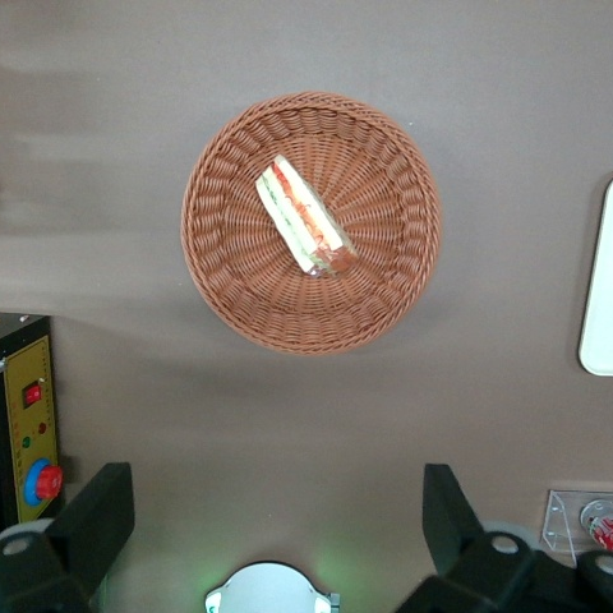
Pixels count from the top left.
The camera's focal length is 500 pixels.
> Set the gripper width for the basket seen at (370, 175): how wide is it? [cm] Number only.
29.3
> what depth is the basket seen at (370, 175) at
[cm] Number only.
58.5
